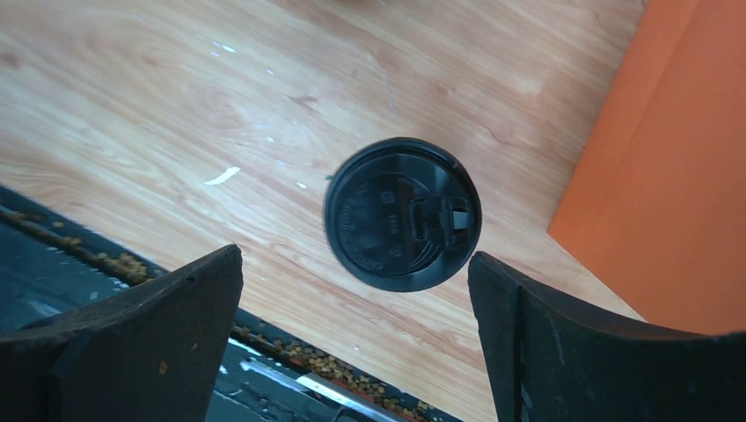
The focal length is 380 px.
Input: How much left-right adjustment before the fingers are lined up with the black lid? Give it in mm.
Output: right 24
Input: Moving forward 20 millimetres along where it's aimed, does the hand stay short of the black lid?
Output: yes
